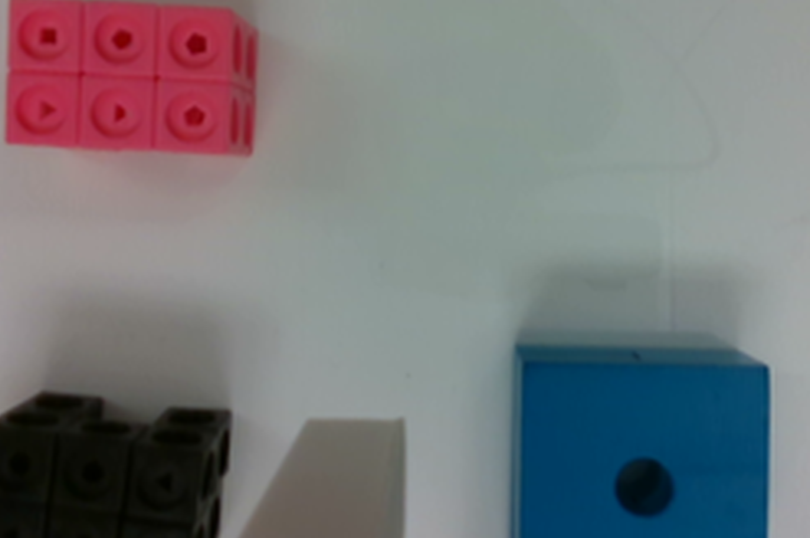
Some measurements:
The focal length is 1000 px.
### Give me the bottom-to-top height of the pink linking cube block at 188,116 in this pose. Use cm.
roughly 3.8 centimetres

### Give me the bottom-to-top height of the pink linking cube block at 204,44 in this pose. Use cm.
roughly 3.8 centimetres

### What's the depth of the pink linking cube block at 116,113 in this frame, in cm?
roughly 27.4 centimetres

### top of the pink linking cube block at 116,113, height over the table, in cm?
roughly 3.8 centimetres

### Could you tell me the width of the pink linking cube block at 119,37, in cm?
roughly 1.9 centimetres

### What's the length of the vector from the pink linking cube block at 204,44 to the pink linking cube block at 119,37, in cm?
roughly 2.3 centimetres

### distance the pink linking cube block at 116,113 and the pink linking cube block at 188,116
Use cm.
roughly 1.9 centimetres

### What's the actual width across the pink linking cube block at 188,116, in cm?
roughly 1.8 centimetres

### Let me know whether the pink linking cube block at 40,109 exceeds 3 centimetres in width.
no

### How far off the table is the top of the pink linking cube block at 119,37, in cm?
roughly 3.8 centimetres

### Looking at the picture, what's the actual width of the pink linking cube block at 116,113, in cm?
roughly 1.9 centimetres

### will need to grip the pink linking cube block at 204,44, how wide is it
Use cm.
roughly 1.9 centimetres

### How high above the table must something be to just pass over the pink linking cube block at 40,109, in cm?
roughly 3.8 centimetres

